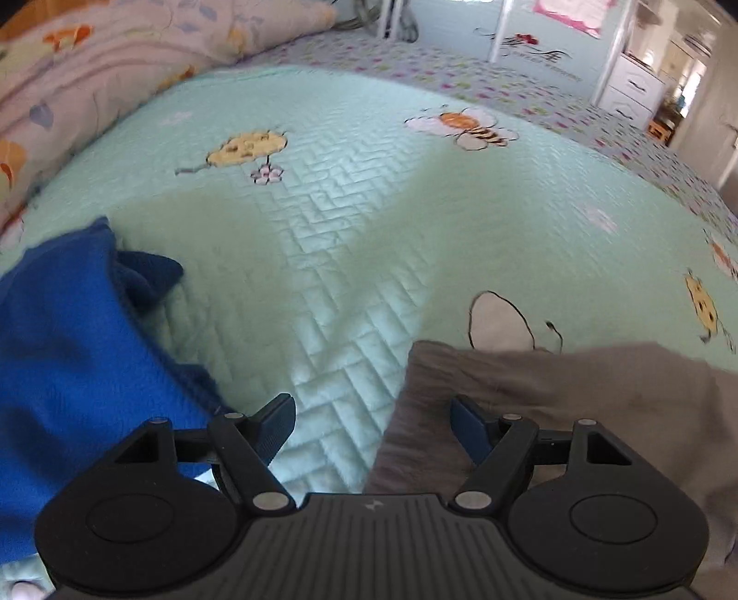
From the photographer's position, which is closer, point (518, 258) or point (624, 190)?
point (518, 258)

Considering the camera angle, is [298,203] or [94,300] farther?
[298,203]

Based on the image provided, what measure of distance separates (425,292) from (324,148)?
0.698 ft

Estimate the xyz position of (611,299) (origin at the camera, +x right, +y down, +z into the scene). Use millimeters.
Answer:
(215, -18, 259)

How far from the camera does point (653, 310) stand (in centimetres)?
26.2

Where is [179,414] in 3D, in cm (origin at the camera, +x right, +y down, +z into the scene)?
(-8.1, 3.9, 12.4)

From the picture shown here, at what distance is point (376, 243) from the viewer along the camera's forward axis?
0.833ft

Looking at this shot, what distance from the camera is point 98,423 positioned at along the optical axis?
11.2 centimetres

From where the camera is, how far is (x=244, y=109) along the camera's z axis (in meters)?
0.39

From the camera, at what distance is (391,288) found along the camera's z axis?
0.23 m

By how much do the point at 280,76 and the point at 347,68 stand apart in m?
0.18

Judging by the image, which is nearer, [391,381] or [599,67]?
[391,381]

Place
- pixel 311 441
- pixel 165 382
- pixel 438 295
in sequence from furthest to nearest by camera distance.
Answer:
pixel 438 295 > pixel 311 441 > pixel 165 382

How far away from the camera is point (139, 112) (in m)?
0.39

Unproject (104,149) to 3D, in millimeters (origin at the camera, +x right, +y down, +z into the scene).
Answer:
(-363, -229, 314)

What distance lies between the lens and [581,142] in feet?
1.79

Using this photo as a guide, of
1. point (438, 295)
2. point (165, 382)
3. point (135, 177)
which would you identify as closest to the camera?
point (165, 382)

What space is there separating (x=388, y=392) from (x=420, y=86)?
637 millimetres

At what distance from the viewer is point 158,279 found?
196 millimetres

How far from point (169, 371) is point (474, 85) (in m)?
0.85

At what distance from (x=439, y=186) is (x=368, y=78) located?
38.3 cm

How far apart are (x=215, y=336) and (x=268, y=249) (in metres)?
0.08

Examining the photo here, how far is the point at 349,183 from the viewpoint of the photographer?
297 millimetres
